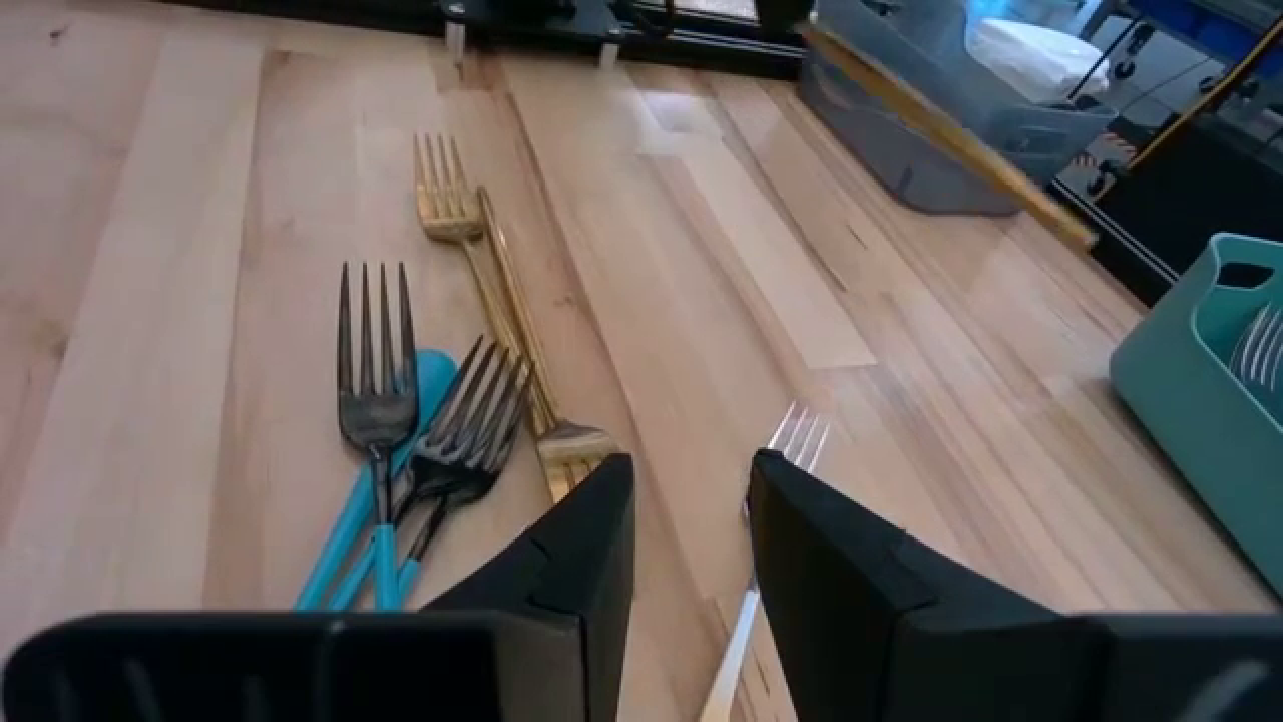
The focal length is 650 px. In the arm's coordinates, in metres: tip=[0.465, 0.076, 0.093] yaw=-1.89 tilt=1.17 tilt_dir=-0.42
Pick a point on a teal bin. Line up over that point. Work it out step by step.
Teal bin: at (1209, 422)
Going straight down, the gripper lands at: (590, 690)
Offset right in the picture ≈ 0.272 m
Offset up in the picture ≈ 0.125 m
Picture right, in the arm's axes = (cos(yaw), sin(yaw)) = (cos(-1.89), sin(-1.89)) = (-0.314, -0.949)
Picture up, in the arm's axes = (-sin(yaw), cos(yaw)) = (0.949, -0.314)
Move = offset right × picture right + offset up × picture up = 0.272 × (-0.314, -0.949) + 0.125 × (0.949, -0.314) = (0.033, -0.297) m
New position = tip + move = (0.465, 0.076) + (0.033, -0.297) = (0.498, -0.221) m
Distance to move = √(0.033² + (-0.297)²) = 0.299 m
Lined up before the move (within 0.02 m)? 0.299 ≥ 0.02, so no
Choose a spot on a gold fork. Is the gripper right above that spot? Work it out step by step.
Gold fork: at (572, 444)
Going straight down, the gripper lands at: (590, 690)
Offset right in the picture ≈ -0.011 m
Offset up in the picture ≈ 0.078 m
Picture right, in the arm's axes = (cos(yaw), sin(yaw)) = (cos(-1.89), sin(-1.89)) = (-0.314, -0.949)
Picture up, in the arm's axes = (-sin(yaw), cos(yaw)) = (0.949, -0.314)
Move = offset right × picture right + offset up × picture up = -0.011 × (-0.314, -0.949) + 0.078 × (0.949, -0.314) = (0.077, -0.014) m
New position = tip + move = (0.465, 0.076) + (0.077, -0.014) = (0.542, 0.062) m
Distance to move = √(0.077² + (-0.014)²) = 0.078 m
Lined up (within 0.02 m)? 0.078 ≥ 0.02, so no
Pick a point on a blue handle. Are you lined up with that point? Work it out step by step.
Blue handle: at (438, 370)
Going straight down, the gripper lands at: (590, 690)
Offset right in the picture ≈ -0.063 m
Offset up in the picture ≈ 0.102 m
Picture right, in the arm's axes = (cos(yaw), sin(yaw)) = (cos(-1.89), sin(-1.89)) = (-0.314, -0.949)
Picture up, in the arm's axes = (-sin(yaw), cos(yaw)) = (0.949, -0.314)
Move = offset right × picture right + offset up × picture up = -0.063 × (-0.314, -0.949) + 0.102 × (0.949, -0.314) = (0.117, 0.028) m
New position = tip + move = (0.465, 0.076) + (0.117, 0.028) = (0.582, 0.104) m
Distance to move = √(0.117² + 0.028²) = 0.120 m
Lined up (within 0.02 m)? 0.120 ≥ 0.02, so no
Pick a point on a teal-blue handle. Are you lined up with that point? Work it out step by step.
Teal-blue handle: at (385, 532)
Going straight down, the gripper lands at: (590, 690)
Offset right in the picture ≈ -0.063 m
Offset up in the picture ≈ 0.033 m
Picture right, in the arm's axes = (cos(yaw), sin(yaw)) = (cos(-1.89), sin(-1.89)) = (-0.314, -0.949)
Picture up, in the arm's axes = (-sin(yaw), cos(yaw)) = (0.949, -0.314)
Move = offset right × picture right + offset up × picture up = -0.063 × (-0.314, -0.949) + 0.033 × (0.949, -0.314) = (0.051, 0.049) m
New position = tip + move = (0.465, 0.076) + (0.051, 0.049) = (0.516, 0.125) m
Distance to move = √(0.051² + 0.049²) = 0.071 m
Lined up (within 0.02 m)? 0.071 ≥ 0.02, so no
